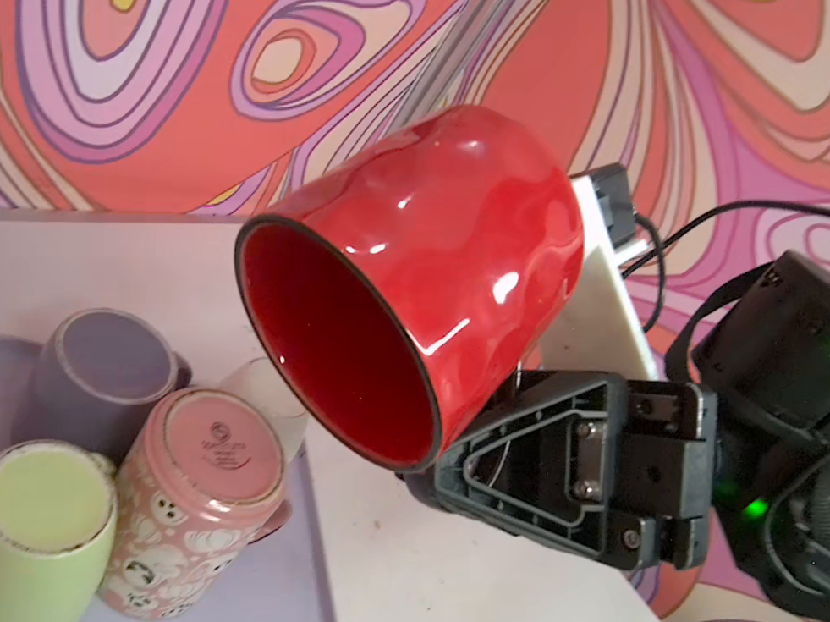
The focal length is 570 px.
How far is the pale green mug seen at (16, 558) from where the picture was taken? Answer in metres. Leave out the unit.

0.24

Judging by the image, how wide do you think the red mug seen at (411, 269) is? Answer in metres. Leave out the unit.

0.07

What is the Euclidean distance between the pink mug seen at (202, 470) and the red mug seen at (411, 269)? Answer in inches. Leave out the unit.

8

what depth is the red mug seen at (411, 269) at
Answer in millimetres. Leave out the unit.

147

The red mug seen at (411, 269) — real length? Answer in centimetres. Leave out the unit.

11

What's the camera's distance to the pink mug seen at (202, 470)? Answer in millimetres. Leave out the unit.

301

